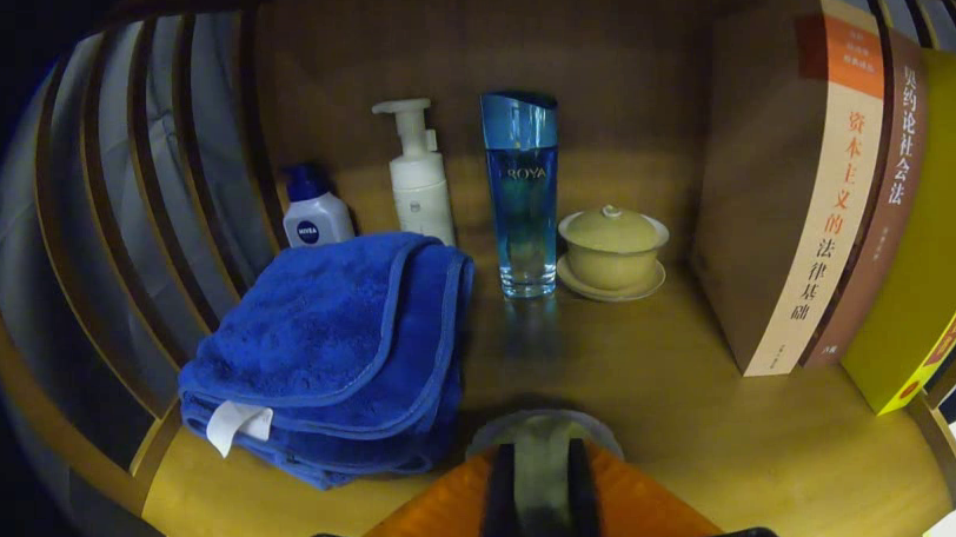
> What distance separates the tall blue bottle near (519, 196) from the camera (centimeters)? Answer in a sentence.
Along the camera's viewing axis, the tall blue bottle near (519, 196) is 28.2 centimeters out.
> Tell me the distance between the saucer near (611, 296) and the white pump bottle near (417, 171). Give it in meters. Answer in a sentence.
The saucer near (611, 296) and the white pump bottle near (417, 171) are 0.202 meters apart.
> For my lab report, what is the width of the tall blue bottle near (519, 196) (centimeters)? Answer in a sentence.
The breadth of the tall blue bottle near (519, 196) is about 4.9 centimeters.
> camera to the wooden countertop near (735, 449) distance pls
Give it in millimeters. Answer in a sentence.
The estimated depth of the wooden countertop near (735, 449) from the camera is 192 millimeters.
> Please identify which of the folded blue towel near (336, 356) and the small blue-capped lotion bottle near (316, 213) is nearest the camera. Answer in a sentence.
Between the folded blue towel near (336, 356) and the small blue-capped lotion bottle near (316, 213), the one closer to the camera is the folded blue towel.
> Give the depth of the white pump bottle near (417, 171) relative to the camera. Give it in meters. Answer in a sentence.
The white pump bottle near (417, 171) appears at a camera distance of 0.295 meters.
